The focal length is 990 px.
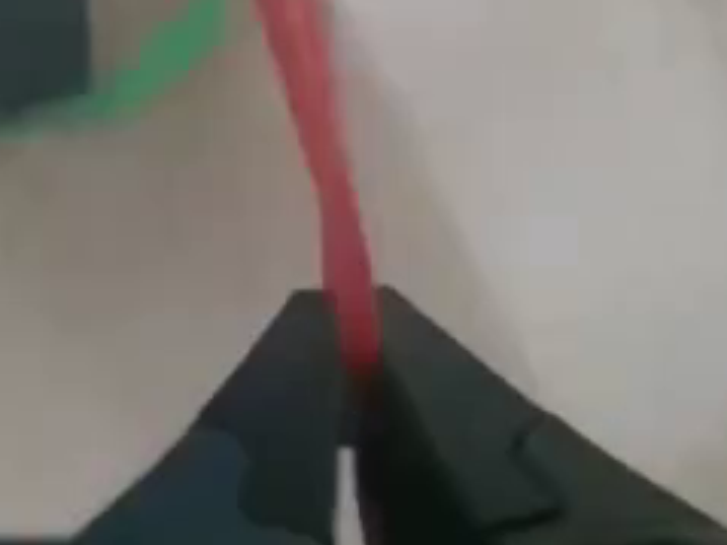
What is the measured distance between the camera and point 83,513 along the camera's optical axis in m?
0.137

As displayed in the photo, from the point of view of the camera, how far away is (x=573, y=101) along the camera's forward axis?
13.8 centimetres

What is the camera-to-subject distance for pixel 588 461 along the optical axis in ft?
0.239

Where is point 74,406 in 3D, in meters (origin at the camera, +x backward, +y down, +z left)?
(-0.131, 0.018, 0.039)

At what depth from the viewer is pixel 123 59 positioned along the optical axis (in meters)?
0.119

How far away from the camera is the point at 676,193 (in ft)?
0.481

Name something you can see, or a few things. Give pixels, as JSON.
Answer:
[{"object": "red rubber band", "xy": [284, 31]}, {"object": "green band", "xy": [162, 31]}]

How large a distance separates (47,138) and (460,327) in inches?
2.47

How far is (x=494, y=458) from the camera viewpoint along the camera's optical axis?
0.233 feet

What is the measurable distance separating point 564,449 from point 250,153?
0.066 metres

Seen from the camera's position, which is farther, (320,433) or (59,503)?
(59,503)

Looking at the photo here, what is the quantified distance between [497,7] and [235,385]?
2.84 inches

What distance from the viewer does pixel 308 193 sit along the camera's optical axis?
131 millimetres

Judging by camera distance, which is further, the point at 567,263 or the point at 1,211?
the point at 567,263

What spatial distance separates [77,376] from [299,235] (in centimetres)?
3.5

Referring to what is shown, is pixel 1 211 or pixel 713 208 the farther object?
pixel 713 208

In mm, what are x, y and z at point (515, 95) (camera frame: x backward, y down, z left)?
(-135, -24, -20)

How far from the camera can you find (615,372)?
15.3 cm
